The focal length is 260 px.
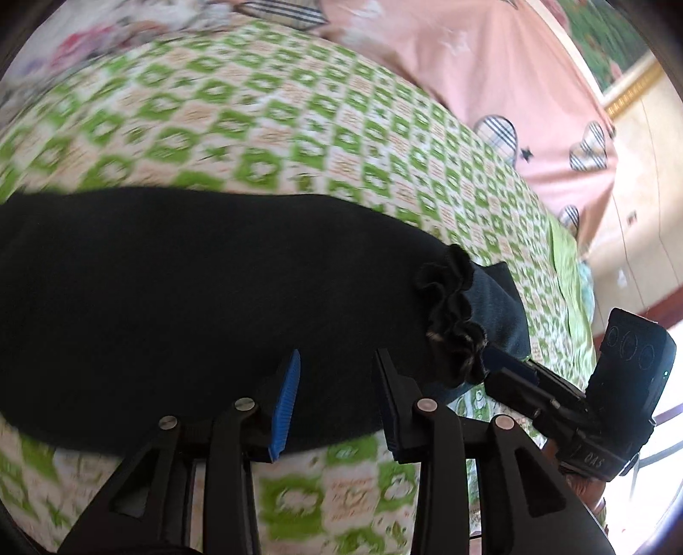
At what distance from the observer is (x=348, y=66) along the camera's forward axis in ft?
1.07

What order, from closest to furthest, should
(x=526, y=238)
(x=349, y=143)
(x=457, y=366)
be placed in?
(x=457, y=366) → (x=349, y=143) → (x=526, y=238)

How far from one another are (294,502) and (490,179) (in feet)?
1.94

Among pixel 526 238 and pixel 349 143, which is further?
pixel 526 238

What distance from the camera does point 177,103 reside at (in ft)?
0.58

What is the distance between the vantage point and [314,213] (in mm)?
169

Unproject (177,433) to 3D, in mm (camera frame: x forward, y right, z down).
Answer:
(59, -50, 47)

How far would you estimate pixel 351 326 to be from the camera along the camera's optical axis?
15.3 centimetres

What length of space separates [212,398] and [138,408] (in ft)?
0.13

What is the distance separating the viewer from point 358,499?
0.411 ft

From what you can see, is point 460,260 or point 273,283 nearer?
point 273,283

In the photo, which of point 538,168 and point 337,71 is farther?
point 538,168

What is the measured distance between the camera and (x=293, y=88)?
25.9 centimetres

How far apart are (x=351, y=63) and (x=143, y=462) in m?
0.50

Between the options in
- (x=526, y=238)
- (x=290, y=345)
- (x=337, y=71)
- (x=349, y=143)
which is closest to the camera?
(x=290, y=345)

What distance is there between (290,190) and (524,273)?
0.43 m

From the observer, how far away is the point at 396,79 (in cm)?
37.0

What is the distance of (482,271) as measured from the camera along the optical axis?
0.20 metres

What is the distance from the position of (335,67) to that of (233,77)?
17.2 cm

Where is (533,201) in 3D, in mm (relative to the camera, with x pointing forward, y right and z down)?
(537, 502, -204)

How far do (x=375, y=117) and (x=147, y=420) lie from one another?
15.84 inches

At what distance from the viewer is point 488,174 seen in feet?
1.51

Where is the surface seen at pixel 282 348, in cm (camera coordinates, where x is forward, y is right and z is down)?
(13.0, -3.0, 3.6)
